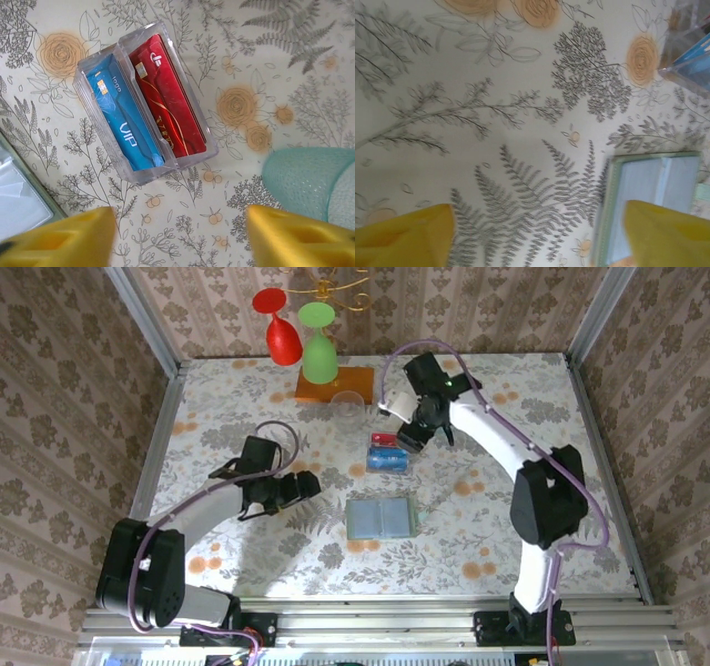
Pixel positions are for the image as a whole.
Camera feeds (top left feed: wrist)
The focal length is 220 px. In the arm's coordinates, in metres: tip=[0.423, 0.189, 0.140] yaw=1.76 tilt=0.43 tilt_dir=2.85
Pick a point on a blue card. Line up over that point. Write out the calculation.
Blue card: pixel (126, 128)
Where the gripper would land: (159, 173)
Gap right in the image ≈ -0.024 m
Gap up in the image ≈ 0.035 m
Image right, in the arm's axes = (cos(yaw), sin(yaw)) = (cos(1.76), sin(1.76)) = (-0.188, 0.982)
Image up, in the arm's axes = (-sin(yaw), cos(yaw)) = (-0.982, -0.188)
Move = gap right × image right + gap up × image up = -0.024 × (-0.188, 0.982) + 0.035 × (-0.982, -0.188) = (-0.030, -0.030) m
Goal = tip + move = (0.423, 0.189) + (-0.030, -0.030) = (0.393, 0.159) m
Distance to move = √((-0.030)² + (-0.030)²) = 0.042 m
Lined up before the move (within 0.02 m)? 0.042 ≥ 0.02, so no
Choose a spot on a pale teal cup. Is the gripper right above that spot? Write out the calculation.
Pale teal cup: pixel (310, 178)
Where the gripper would land: (159, 173)
Gap right in the image ≈ 0.106 m
Gap up in the image ≈ -0.003 m
Image right, in the arm's axes = (cos(yaw), sin(yaw)) = (cos(1.76), sin(1.76)) = (-0.188, 0.982)
Image up, in the arm's axes = (-sin(yaw), cos(yaw)) = (-0.982, -0.188)
Move = gap right × image right + gap up × image up = 0.106 × (-0.188, 0.982) + (-0.003) × (-0.982, -0.188) = (-0.017, 0.105) m
Goal = tip + move = (0.423, 0.189) + (-0.017, 0.105) = (0.406, 0.294) m
Distance to move = √((-0.017)² + 0.105²) = 0.106 m
Lined up (within 0.02 m)? 0.106 ≥ 0.02, so no
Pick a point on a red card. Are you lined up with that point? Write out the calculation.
Red card: pixel (169, 105)
Where the gripper would land: (159, 173)
Gap right in the image ≈ 0.009 m
Gap up in the image ≈ 0.052 m
Image right, in the arm's axes = (cos(yaw), sin(yaw)) = (cos(1.76), sin(1.76)) = (-0.188, 0.982)
Image up, in the arm's axes = (-sin(yaw), cos(yaw)) = (-0.982, -0.188)
Move = gap right × image right + gap up × image up = 0.009 × (-0.188, 0.982) + 0.052 × (-0.982, -0.188) = (-0.053, -0.001) m
Goal = tip + move = (0.423, 0.189) + (-0.053, -0.001) = (0.370, 0.188) m
Distance to move = √((-0.053)² + (-0.001)²) = 0.053 m
Lined up (within 0.02 m)? 0.053 ≥ 0.02, so no
